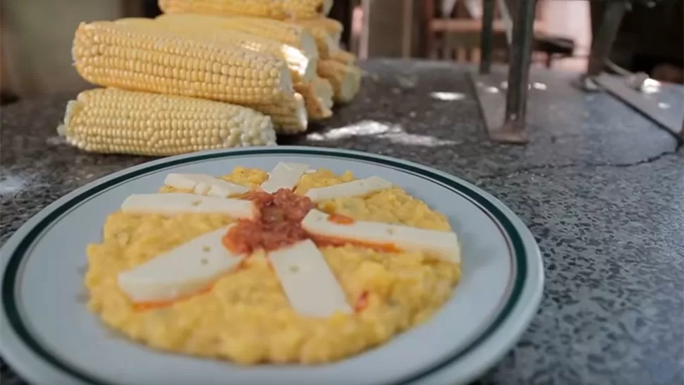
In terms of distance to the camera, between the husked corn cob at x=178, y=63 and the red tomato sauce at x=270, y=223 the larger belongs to the husked corn cob.
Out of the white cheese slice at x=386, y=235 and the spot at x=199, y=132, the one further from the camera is the spot at x=199, y=132.
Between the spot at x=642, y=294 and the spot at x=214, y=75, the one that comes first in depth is the spot at x=642, y=294.
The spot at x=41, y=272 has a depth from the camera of 16.9 inches.
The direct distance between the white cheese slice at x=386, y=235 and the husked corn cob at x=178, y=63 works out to 9.7 inches.
